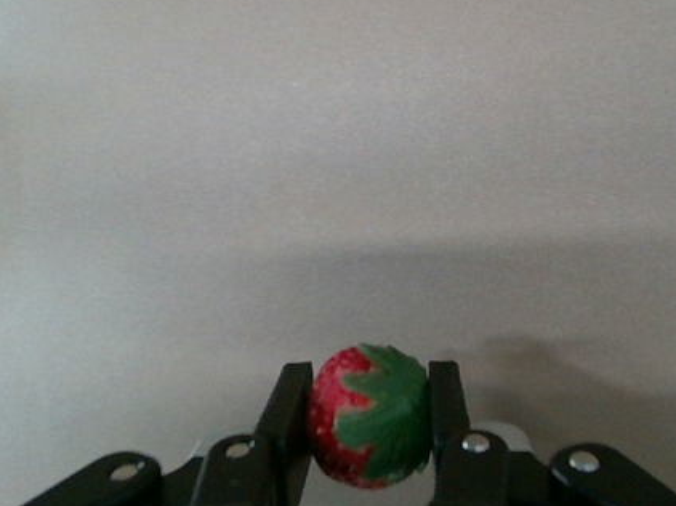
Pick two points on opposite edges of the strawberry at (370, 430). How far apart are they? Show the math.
True span ≈ 3.2 cm
Edge pixels: (370, 345), (370, 489)
Span in pixels = 489 - 345 = 144 px
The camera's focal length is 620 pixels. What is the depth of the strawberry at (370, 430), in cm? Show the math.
Depth = focal length · true span / span in pixels = 620 · 3.2 / 144 = 13.8 cm
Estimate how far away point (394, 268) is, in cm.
19.8
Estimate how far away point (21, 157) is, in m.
0.294
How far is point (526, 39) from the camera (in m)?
0.181
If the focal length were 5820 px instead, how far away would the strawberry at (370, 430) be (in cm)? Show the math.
Depth = focal length · true span / span in pixels = 5820 · 3.2 / 144 = 129.3 cm
